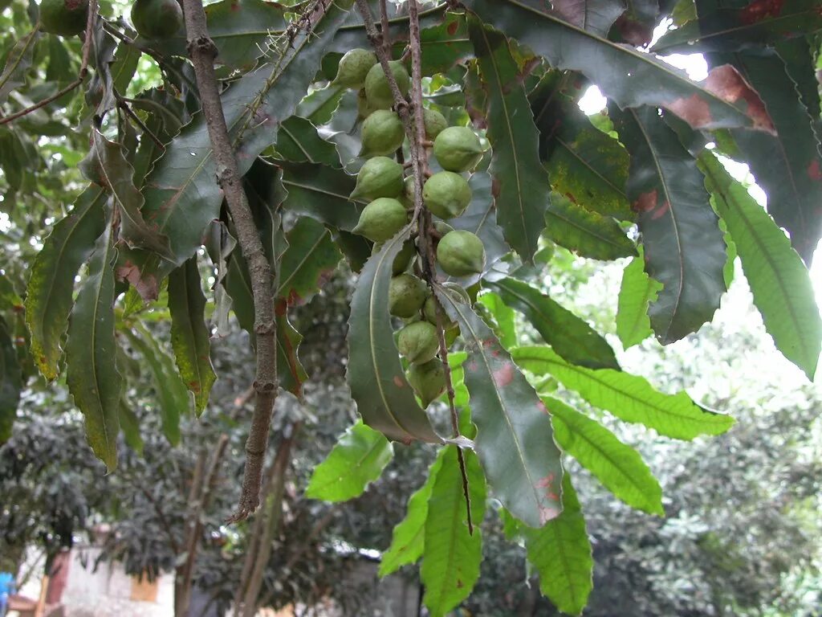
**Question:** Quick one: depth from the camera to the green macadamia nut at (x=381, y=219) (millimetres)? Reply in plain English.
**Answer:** From the lens, the green macadamia nut at (x=381, y=219) is about 642 mm away.

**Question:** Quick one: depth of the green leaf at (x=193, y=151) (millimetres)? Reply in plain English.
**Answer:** From the lens, the green leaf at (x=193, y=151) is about 697 mm away.

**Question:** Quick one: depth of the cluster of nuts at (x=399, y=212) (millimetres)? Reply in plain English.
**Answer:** From the lens, the cluster of nuts at (x=399, y=212) is about 645 mm away.

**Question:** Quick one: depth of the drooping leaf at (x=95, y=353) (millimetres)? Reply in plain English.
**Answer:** From the lens, the drooping leaf at (x=95, y=353) is about 749 mm away.

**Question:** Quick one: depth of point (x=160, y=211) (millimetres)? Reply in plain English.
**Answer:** From the lens, point (x=160, y=211) is about 679 mm away.

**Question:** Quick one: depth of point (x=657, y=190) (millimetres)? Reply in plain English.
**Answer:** From the lens, point (x=657, y=190) is about 714 mm away.

